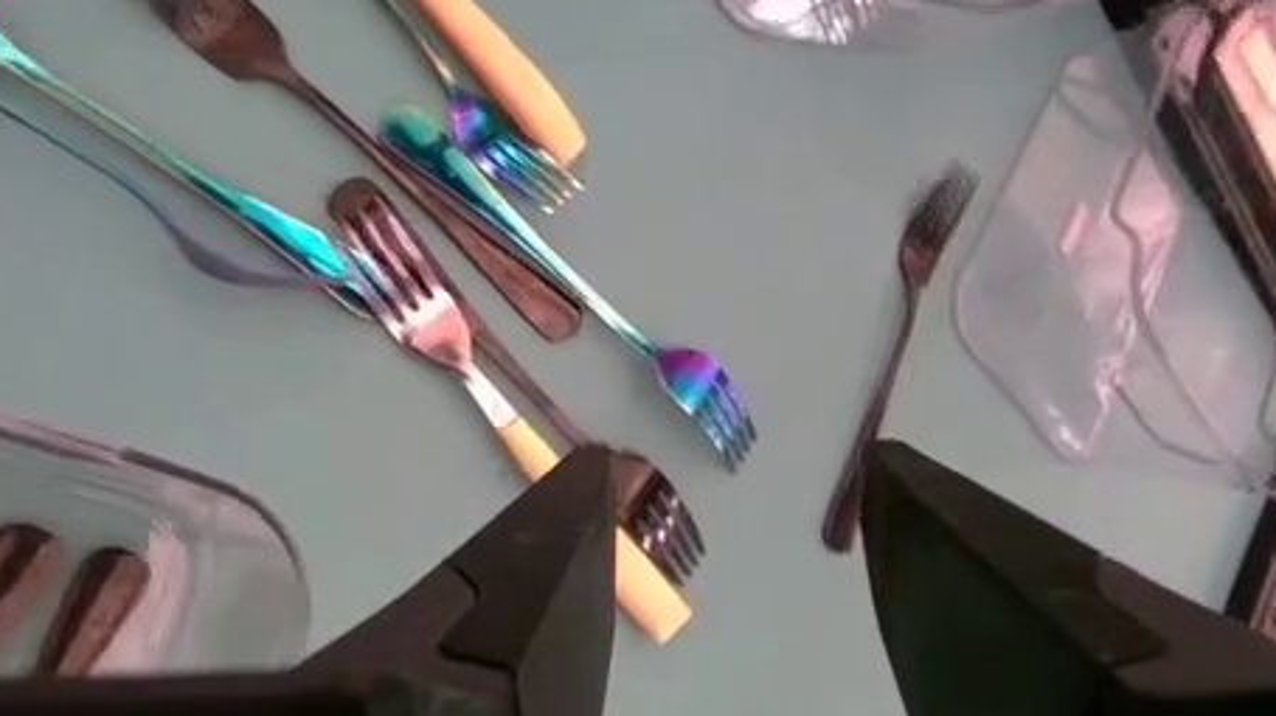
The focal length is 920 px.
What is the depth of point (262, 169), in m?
0.30
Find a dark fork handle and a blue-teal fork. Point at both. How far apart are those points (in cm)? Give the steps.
Dark fork handle: at (833, 515), depth ≈ 42.6 cm
Blue-teal fork: at (695, 380), depth ≈ 37.1 cm
Gap across the image ≈ 9.4 cm
Depth gap = 42.6 - 37.1 = 5.5 cm
Distance = sqrt(gap across the image^2 + depth gap^2) = sqrt(9.4^2 + 5.5^2) = 10.9 cm
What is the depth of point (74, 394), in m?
0.27
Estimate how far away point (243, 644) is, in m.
0.29
